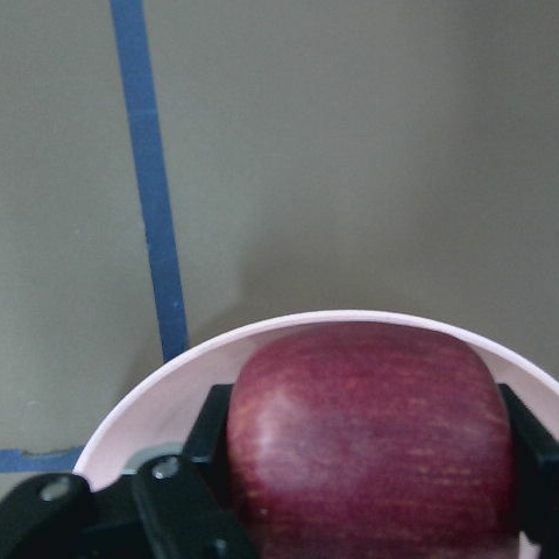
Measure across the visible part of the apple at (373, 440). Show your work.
Actual size ≈ 6.4 cm
Edge pixels: (227, 440), (511, 440)
Size in pixels = 511 - 227 = 284 px
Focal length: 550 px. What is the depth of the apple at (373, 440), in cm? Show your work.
Depth = focal length * actual size / size in pixels = 550 * 6.4 / 284 = 12.4 cm
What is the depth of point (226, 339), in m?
0.166
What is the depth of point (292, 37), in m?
0.169
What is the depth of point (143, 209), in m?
0.183
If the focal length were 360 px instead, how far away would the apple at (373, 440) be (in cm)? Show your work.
Depth = focal length * actual size / size in pixels = 360 * 6.4 / 284 = 8.1 cm
